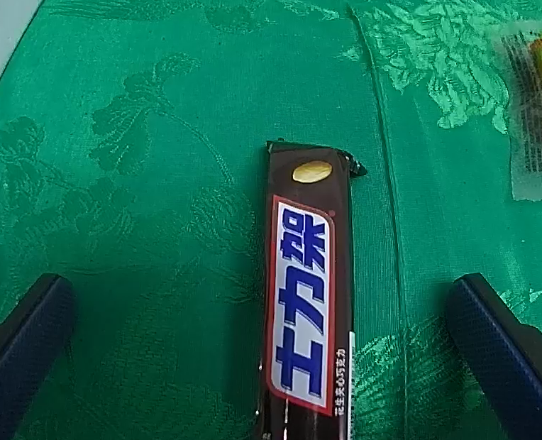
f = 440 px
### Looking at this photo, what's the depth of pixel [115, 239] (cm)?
12.4

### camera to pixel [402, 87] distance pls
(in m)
0.152

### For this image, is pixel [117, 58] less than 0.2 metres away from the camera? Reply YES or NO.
YES

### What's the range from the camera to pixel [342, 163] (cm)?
12.2

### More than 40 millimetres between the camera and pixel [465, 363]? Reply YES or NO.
YES

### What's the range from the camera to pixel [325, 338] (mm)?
96

